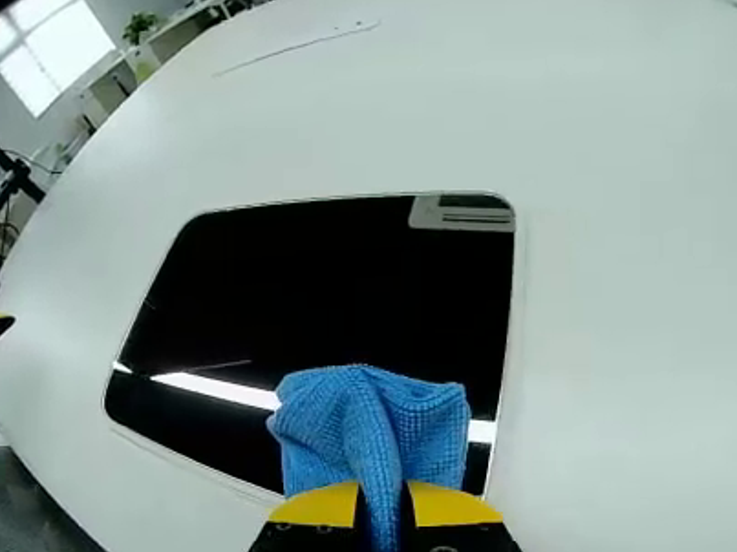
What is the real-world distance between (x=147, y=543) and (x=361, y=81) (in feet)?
1.277

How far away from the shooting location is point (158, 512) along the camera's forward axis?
150mm

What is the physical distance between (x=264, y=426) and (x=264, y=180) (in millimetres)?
187

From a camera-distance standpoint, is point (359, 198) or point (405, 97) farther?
point (405, 97)

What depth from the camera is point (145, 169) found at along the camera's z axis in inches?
15.50

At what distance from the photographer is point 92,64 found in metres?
3.627

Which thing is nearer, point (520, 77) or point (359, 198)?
point (359, 198)

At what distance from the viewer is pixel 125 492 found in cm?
16.2

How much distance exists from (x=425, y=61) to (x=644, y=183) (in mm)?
231

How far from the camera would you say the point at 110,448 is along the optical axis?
182 millimetres

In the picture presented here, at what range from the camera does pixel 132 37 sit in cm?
318.1

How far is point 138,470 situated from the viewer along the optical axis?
0.552ft

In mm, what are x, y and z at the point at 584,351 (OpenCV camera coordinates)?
(89, 29, 139)

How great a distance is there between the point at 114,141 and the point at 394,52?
20.51 inches

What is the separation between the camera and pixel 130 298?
10.04 inches

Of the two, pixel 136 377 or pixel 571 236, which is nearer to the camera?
pixel 571 236

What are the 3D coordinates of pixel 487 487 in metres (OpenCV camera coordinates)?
(0.043, 0.075, 0.119)
